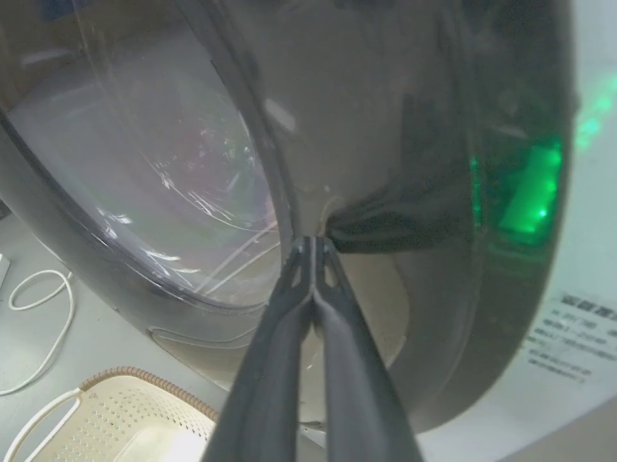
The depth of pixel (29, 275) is 77.3 cm.
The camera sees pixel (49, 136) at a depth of 29.1 cm.
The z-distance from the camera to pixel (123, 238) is 33.1 cm.
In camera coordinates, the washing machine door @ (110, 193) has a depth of 32.4 cm.
